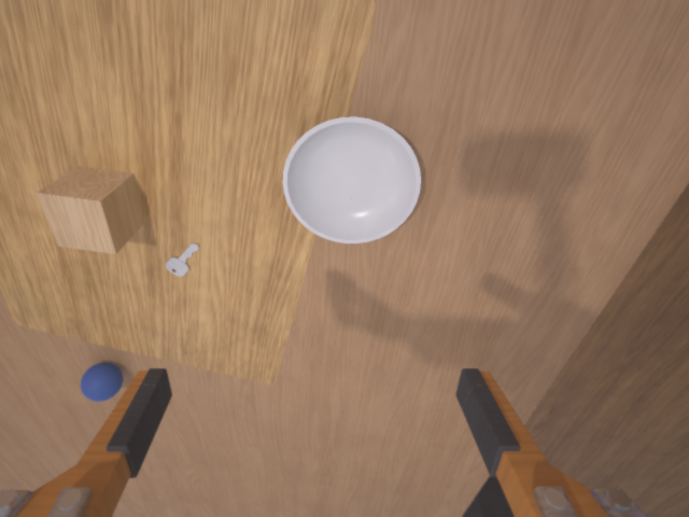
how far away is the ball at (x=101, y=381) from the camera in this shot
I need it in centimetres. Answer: 39.8 cm
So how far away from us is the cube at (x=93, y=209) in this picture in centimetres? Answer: 24.8 cm
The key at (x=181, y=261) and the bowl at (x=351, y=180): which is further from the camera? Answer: The key
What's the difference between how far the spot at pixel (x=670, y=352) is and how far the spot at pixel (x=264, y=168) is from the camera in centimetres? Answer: 105.1 cm
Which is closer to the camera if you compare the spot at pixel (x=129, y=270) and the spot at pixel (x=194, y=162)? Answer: The spot at pixel (x=194, y=162)
